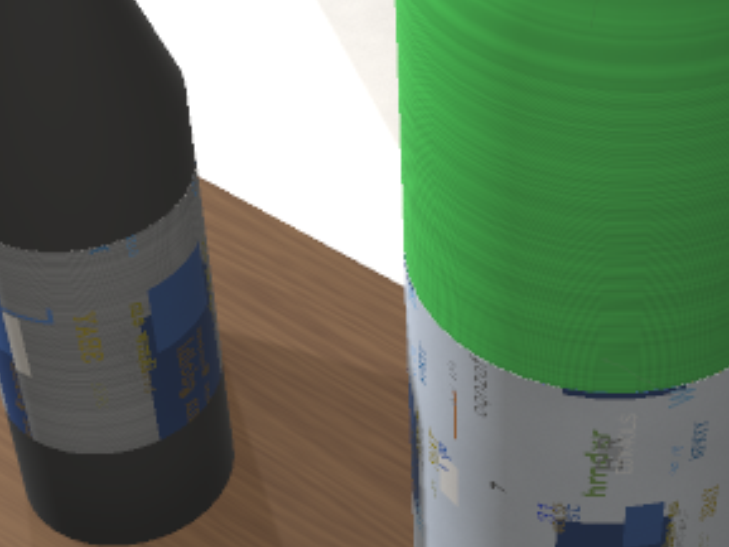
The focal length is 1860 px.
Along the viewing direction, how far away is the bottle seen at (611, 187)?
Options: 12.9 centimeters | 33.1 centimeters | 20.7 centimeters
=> 33.1 centimeters
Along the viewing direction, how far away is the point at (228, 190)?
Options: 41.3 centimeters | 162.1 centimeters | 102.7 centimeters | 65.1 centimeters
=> 65.1 centimeters
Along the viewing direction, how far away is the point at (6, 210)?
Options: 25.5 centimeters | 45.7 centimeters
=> 45.7 centimeters
